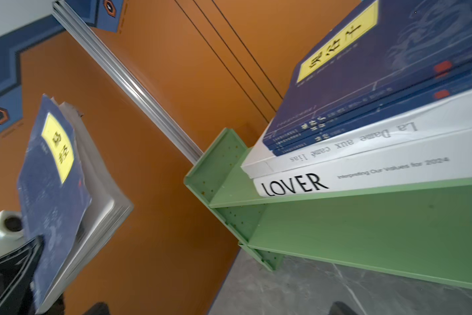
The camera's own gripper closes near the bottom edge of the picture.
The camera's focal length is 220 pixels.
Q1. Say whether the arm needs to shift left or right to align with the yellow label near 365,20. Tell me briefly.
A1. Easy: right.

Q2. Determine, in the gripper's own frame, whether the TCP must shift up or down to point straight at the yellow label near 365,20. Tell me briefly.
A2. The gripper should go up.

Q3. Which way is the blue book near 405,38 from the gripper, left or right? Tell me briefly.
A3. Right, as far as I can tell.

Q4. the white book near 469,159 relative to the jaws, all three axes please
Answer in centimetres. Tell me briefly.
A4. 17.7cm to the right, 3.3cm up and 8.3cm forward, gripper frame.

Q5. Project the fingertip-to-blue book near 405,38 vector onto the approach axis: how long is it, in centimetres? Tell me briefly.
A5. I'd say 11.9cm.

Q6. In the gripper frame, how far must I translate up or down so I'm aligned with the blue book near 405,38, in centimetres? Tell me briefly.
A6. That's 10.3cm up, gripper frame.

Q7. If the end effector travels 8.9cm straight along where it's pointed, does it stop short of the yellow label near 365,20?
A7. Yep.

